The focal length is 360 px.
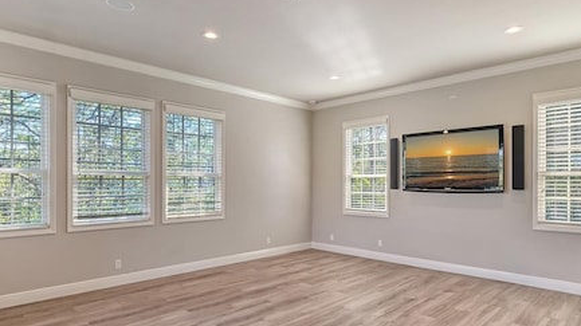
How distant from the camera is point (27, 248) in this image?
4.46 metres

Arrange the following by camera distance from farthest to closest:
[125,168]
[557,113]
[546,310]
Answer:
[125,168]
[557,113]
[546,310]

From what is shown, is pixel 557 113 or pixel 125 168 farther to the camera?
pixel 125 168

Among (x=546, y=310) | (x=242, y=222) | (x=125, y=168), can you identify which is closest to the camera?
(x=546, y=310)

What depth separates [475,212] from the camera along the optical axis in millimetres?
4978

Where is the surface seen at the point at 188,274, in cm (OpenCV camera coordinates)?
(-148, 167, 555)

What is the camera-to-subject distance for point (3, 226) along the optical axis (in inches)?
172

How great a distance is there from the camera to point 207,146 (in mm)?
6108

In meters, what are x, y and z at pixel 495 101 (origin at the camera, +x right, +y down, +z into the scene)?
(2.90, -0.87, 4.85)

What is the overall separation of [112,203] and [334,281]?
10.4 ft

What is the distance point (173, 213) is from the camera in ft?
18.6

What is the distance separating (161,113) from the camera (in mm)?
5572

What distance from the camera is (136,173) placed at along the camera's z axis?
209 inches

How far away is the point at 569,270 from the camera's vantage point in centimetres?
406

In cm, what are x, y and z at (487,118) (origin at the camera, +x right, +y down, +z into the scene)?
(282, -63, 491)

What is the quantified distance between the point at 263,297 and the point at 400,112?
3.72 metres

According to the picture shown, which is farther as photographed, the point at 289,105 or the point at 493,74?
the point at 289,105

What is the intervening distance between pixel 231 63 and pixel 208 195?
2150 millimetres

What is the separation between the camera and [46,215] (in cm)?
461

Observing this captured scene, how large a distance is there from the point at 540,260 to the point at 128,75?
6017 mm

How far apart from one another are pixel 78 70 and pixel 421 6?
415 cm

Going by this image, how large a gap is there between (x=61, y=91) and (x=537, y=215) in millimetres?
6147

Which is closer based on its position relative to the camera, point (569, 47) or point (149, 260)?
point (569, 47)
